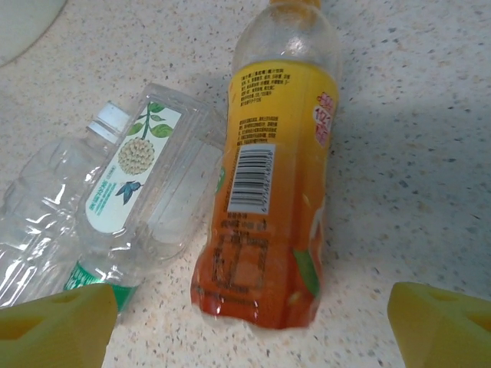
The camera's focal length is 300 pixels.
If a caption for this image read 'the orange bottle at column 272, row 192 is on the left, the crumpled bottle at column 38, row 222 is on the right', would the caption contain an error?
Answer:
yes
Does nudging the flower-label bottle at column 146, row 176 toward the left edge of the picture mean closing in on the crumpled bottle at column 38, row 222 sideways?
Answer:
yes
Would you agree or disagree with calling it a mistake to say the flower-label bottle at column 146, row 176 is left of the gripper from the camera's view?
Answer:
disagree
